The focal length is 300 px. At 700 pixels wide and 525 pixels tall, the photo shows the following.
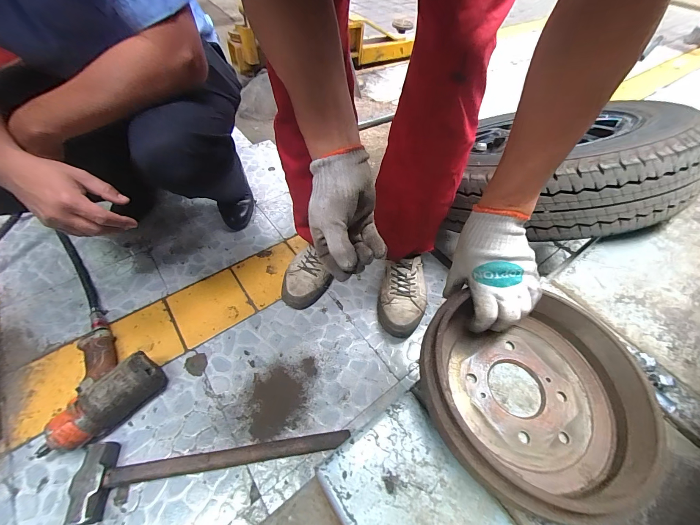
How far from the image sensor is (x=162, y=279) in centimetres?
69.2

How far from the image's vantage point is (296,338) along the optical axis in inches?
25.14

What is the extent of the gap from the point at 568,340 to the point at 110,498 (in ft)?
2.342

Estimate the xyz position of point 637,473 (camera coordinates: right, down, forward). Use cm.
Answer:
(28.4, 20.8, 29.5)

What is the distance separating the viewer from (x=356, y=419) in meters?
0.548

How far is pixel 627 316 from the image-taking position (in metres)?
0.470

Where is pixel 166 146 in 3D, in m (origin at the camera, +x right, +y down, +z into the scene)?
(-0.270, -0.170, 0.439)

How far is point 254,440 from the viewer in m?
0.519

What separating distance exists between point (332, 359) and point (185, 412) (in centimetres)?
28.0

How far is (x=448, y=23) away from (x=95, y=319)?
0.783m

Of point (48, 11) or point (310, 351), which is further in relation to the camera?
point (310, 351)

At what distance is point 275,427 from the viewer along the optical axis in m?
0.533

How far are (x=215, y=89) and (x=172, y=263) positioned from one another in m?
0.418

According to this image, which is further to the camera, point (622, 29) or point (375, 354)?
point (375, 354)

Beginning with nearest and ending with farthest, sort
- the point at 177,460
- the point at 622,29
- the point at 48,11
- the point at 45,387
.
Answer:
the point at 622,29 < the point at 48,11 < the point at 177,460 < the point at 45,387

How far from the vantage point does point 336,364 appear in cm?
61.1

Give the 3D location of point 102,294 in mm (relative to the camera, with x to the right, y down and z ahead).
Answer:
(-537, 70, 649)

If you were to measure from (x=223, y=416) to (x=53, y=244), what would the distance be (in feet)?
1.920

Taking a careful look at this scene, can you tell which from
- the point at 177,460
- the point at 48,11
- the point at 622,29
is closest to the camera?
the point at 622,29

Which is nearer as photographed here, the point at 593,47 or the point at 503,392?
the point at 593,47

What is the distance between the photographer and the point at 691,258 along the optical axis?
555mm

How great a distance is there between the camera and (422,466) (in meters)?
0.332

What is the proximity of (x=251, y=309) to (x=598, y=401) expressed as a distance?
0.618m
